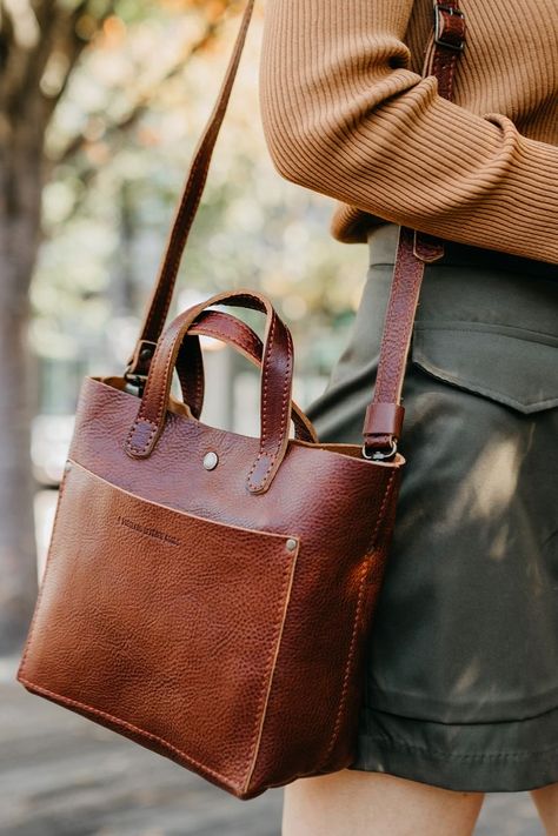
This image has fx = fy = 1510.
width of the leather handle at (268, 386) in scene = 11.9 cm
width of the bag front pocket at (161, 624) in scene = 22.6 cm
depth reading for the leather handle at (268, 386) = 116.3 cm
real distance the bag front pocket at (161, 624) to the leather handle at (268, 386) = 20.2 cm
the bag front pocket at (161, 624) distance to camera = 116.2 cm
